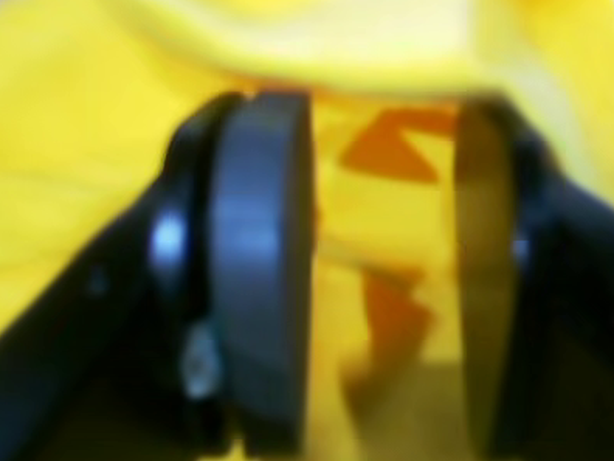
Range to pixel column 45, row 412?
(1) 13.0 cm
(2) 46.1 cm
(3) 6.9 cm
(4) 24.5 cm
(3)

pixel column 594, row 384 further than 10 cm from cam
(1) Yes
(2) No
(2)

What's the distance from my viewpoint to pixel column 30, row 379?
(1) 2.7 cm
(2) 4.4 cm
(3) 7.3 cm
(3)

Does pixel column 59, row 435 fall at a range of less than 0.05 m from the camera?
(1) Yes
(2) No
(2)

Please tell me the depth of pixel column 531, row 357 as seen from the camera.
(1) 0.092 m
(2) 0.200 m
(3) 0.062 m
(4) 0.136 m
(1)

